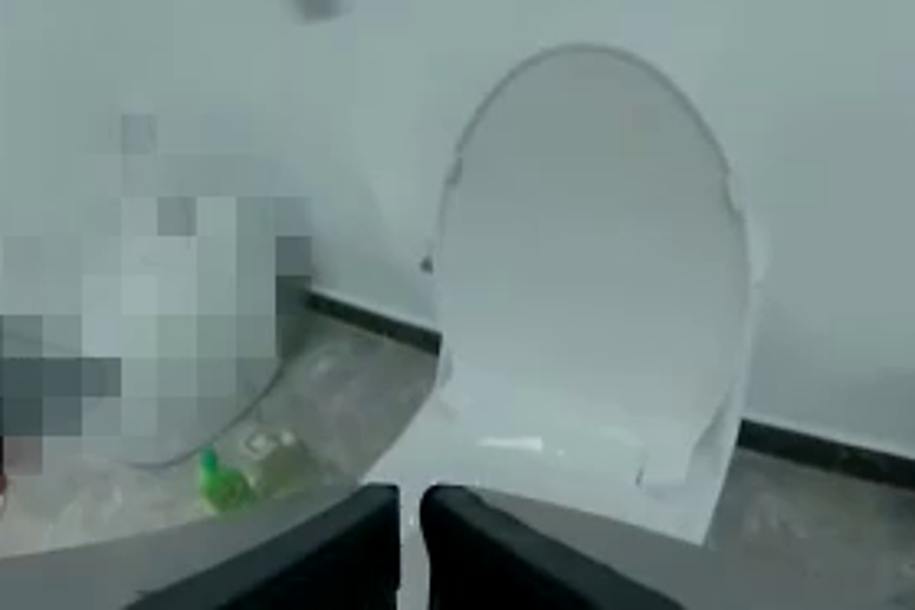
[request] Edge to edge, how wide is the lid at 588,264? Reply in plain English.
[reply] The lid at 588,264: about 334 mm.
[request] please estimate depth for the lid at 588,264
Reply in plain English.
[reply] 503 mm or so.
